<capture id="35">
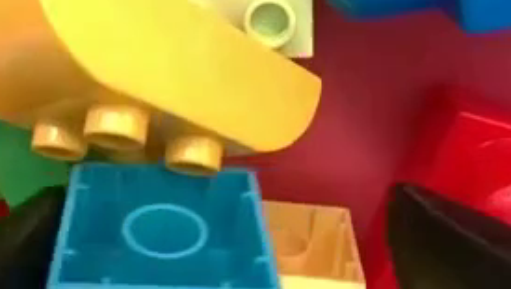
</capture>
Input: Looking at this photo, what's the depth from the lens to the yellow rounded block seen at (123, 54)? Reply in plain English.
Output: Estimated at 8.5 centimetres.
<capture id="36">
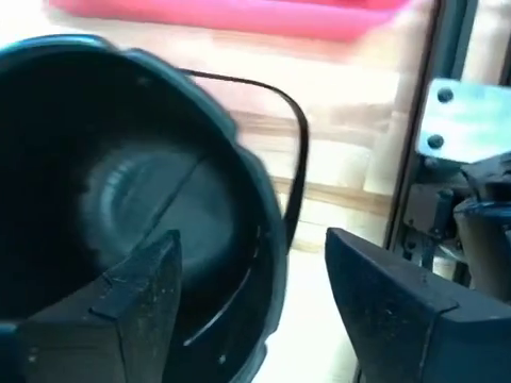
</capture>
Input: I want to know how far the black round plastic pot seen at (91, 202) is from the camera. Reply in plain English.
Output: I'd say 24.9 centimetres.
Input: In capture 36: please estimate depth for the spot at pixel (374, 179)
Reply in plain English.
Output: 26.2 centimetres from the camera.
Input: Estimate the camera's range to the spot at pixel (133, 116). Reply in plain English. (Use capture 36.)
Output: Around 21.9 centimetres.
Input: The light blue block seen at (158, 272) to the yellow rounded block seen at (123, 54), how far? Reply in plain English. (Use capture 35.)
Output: roughly 3.3 centimetres
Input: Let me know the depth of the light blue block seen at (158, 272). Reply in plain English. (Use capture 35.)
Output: 9.0 centimetres or so.
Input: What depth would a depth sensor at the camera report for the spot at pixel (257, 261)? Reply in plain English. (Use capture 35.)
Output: Roughly 9.6 centimetres.
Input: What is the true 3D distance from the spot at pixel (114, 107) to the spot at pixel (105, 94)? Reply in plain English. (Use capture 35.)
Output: It's about 0.4 centimetres.
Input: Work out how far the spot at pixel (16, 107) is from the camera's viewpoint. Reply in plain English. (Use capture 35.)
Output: Close to 9.1 centimetres.
